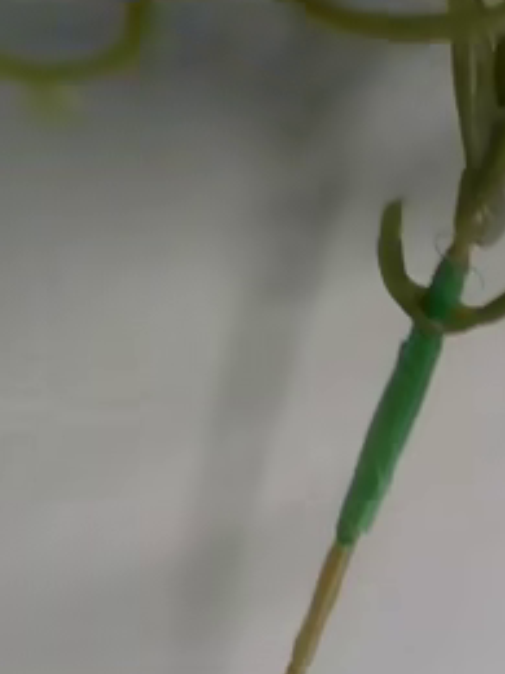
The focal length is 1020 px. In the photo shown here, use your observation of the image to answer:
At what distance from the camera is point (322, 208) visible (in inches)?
4.55

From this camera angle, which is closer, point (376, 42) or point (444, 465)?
point (376, 42)

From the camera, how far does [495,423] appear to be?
172mm

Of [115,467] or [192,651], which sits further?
[192,651]

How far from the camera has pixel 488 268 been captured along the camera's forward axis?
0.141 metres

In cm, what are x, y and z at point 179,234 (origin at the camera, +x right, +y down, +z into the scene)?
(-0.8, -1.1, 10.7)

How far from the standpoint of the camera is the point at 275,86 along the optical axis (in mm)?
100

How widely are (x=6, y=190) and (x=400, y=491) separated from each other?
3.87 inches

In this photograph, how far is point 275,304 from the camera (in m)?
0.123

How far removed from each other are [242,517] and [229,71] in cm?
7.5

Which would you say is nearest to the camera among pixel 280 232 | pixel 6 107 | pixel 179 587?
pixel 6 107

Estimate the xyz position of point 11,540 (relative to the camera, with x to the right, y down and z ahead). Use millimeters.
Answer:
(-29, 24, 128)

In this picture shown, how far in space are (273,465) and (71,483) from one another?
0.032 meters

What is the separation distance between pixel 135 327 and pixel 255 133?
0.085 feet

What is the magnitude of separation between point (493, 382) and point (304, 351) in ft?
0.143

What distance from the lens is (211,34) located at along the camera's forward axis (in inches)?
3.62

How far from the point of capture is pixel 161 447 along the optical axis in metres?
0.131

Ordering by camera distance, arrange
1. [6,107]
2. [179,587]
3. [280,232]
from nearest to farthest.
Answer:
1. [6,107]
2. [280,232]
3. [179,587]

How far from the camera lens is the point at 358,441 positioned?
0.153m

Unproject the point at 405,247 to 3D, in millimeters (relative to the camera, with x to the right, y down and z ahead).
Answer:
(19, -11, 128)

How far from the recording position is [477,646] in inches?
9.31

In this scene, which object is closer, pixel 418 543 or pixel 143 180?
pixel 143 180
